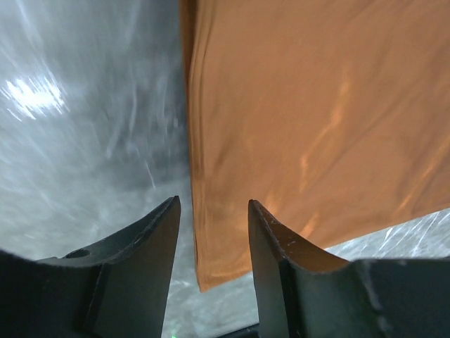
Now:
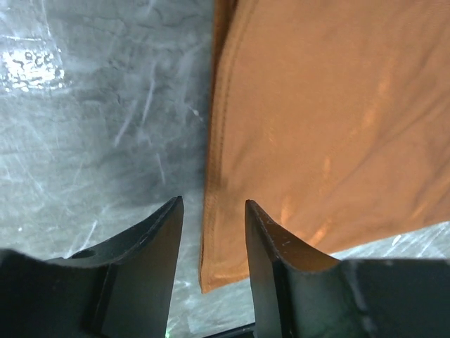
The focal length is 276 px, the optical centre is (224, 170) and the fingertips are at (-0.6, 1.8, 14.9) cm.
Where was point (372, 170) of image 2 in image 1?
[349, 165]
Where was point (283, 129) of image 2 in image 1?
[257, 131]
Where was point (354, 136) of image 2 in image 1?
[325, 134]
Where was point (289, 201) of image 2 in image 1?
[272, 199]
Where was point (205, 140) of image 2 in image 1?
[187, 146]
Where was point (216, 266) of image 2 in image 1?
[212, 265]
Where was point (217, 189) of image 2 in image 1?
[203, 191]
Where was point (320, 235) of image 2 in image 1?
[309, 230]
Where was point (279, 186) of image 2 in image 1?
[261, 185]
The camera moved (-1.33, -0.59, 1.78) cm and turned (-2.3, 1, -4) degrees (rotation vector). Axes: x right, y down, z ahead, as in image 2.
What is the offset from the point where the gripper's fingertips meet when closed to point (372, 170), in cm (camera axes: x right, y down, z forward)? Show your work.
Match in image 1: (349, 165)
Lens distortion: small
Without the rotation = (349, 165) rotated by (2.3, -1, 4) degrees = (344, 163)
Shift in x = 344 − 372 = -28 px
Pixels from centre = 344 − 224 = 120 px
Depth = (focal length × move right − pixels from centre × move ahead) / shift = (276 × (-1.33) − 120 × 1.78) / (-28) = (-367.08 − 213.6) / (-28) = -580.68 / (-28) = 20.7 cm
Right of the camera = (x − centre x) × depth / focal length = (372 − 224) × 20.7 / 276 = 11.1 cm
Down from the camera = (y − centre y) × depth / focal length = (170 − 170) × 20.7 / 276 = 0.0 cm
From the fingertips = (right, down, depth) − fingertips = (11.1, 0.0, 20.7) − (-0.6, 1.8, 14.9) = (11.7, -1.8, 5.8) cm
Between the fingers? no
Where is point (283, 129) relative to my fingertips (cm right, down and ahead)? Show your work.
Match in image 1: (257, 131)
Lens distortion: small
Without the rotation = (257, 131) rotated by (2.3, -1, 4) degrees = (255, 122)
Shift in x = 255 − 283 = -28 px
Pixels from centre = 255 − 224 = 31 px
Depth = (focal length × move right − pixels from centre × move ahead) / shift = (276 × (-1.33) − 31 × 1.78) / (-28) = (-367.08 − 55.18) / (-28) = -422.26 / (-28) = 15.1 cm
Right of the camera = (x − centre x) × depth / focal length = (283 − 224) × 15.1 / 276 = 3.2 cm
Down from the camera = (y − centre y) × depth / focal length = (129 − 170) × 15.1 / 276 = -2.2 cm
From the fingertips = (right, down, depth) − fingertips = (3.2, -2.2, 15.1) − (-0.6, 1.8, 14.9) = (3.8, -4.0, 0.2) cm
Between the fingers? no
